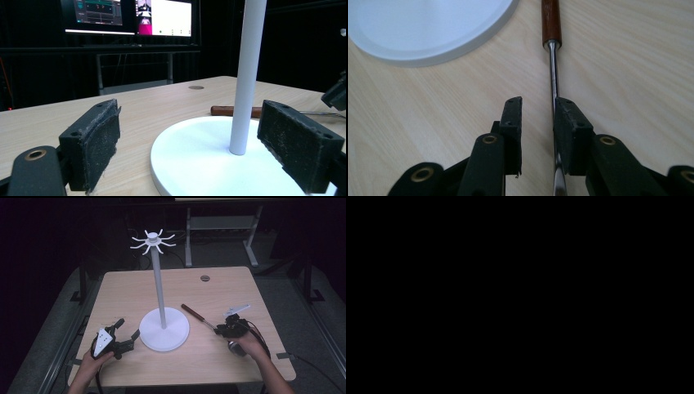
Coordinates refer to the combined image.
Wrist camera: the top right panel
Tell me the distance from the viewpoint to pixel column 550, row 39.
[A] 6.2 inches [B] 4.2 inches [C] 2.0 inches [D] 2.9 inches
A
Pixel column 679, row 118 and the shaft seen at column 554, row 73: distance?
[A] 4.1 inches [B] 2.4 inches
A
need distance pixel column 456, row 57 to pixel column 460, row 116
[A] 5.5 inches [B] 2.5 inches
B
